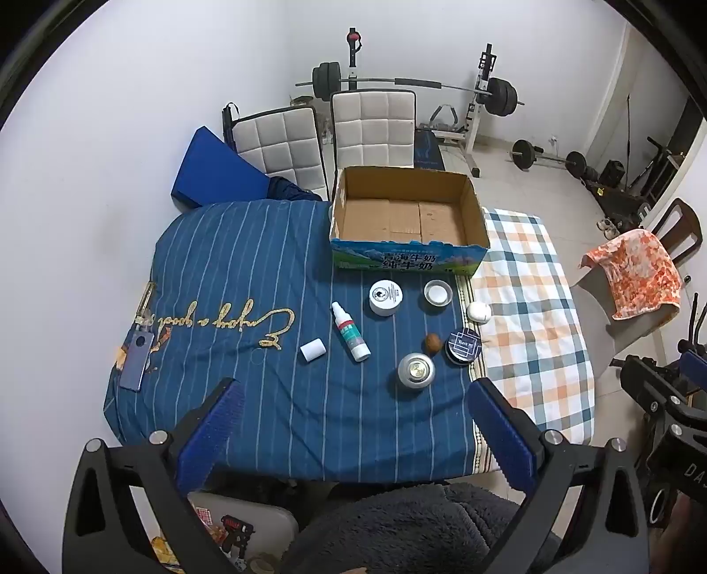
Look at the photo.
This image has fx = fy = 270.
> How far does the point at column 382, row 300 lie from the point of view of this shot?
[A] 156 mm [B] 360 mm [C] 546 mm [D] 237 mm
C
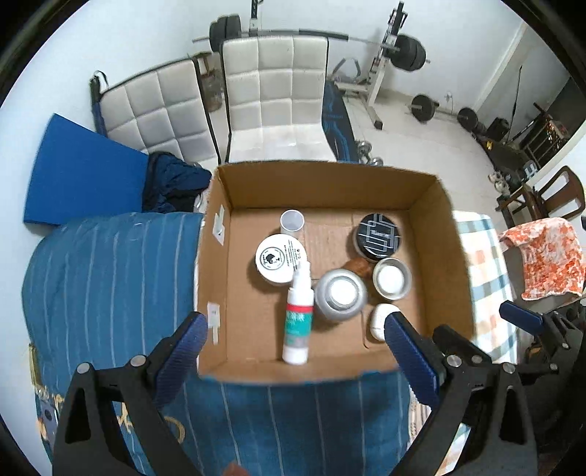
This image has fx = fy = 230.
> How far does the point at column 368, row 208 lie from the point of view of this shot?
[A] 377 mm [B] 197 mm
A
